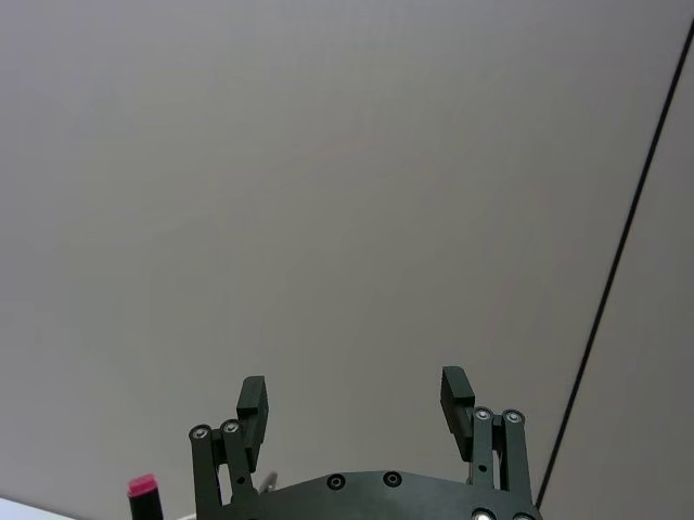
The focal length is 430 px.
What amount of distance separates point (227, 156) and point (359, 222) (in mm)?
111

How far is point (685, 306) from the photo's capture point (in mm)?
296

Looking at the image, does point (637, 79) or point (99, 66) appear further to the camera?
point (99, 66)

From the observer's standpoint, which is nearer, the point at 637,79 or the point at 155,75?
the point at 637,79

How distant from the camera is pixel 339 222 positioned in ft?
1.038

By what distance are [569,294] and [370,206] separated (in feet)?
0.514

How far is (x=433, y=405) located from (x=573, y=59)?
26.6 centimetres

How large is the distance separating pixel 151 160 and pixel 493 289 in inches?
10.81

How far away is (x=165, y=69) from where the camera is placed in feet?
1.035

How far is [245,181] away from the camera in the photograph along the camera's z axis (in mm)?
320

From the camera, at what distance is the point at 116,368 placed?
346 millimetres

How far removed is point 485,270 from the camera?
31.0 cm

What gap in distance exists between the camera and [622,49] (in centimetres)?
28.5

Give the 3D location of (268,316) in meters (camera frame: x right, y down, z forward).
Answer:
(-0.058, 0.043, 0.329)

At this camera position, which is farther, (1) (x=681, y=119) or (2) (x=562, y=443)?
(2) (x=562, y=443)

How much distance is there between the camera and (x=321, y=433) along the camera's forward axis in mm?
335

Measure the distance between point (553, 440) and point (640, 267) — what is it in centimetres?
14.1

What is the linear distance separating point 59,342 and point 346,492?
33.2cm

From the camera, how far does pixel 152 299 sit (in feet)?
1.104

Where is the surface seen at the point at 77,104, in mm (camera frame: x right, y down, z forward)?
(-204, -120, 324)

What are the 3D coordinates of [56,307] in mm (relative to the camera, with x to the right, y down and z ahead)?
(-234, 38, 344)
